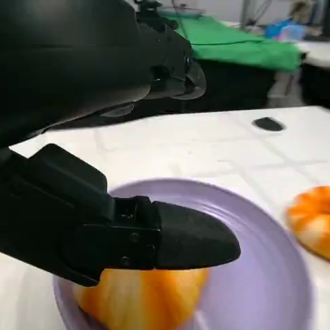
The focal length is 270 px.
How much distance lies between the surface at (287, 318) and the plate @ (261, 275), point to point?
1.8 inches.

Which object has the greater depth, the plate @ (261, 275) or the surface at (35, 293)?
The plate @ (261, 275).

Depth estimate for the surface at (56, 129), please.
17.4 inches.

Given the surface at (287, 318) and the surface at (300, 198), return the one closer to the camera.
The surface at (287, 318).

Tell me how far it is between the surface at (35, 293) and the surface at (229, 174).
11.0 inches.

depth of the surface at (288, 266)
9.4 inches.

